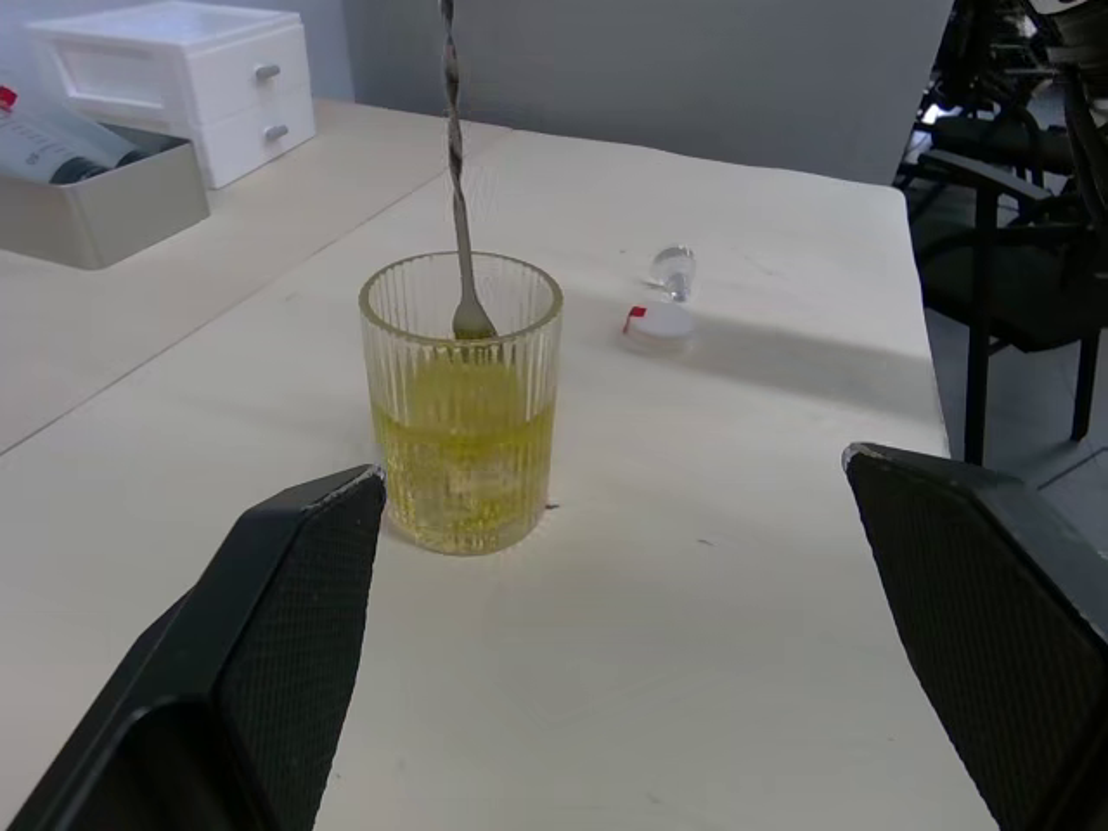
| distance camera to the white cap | 15 inches |
